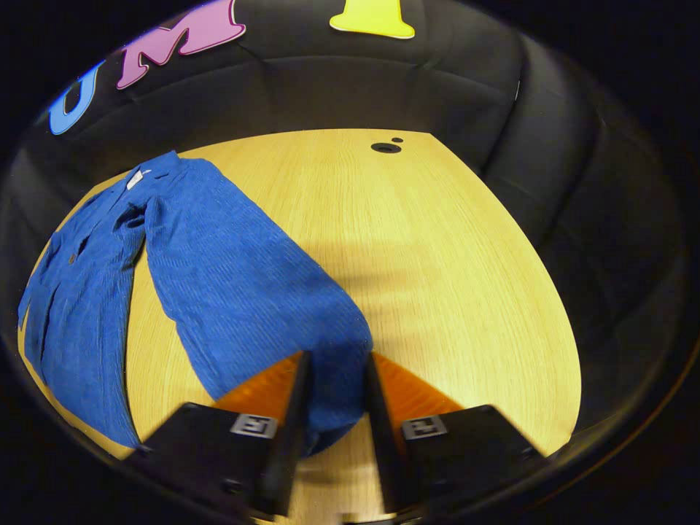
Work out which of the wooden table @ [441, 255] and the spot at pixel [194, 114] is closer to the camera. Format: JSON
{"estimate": "wooden table @ [441, 255]"}
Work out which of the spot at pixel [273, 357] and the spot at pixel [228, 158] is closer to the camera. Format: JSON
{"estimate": "spot at pixel [273, 357]"}
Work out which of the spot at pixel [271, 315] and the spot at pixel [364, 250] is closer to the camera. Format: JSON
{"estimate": "spot at pixel [271, 315]"}
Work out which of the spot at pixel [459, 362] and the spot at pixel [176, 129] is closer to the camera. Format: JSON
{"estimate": "spot at pixel [459, 362]"}
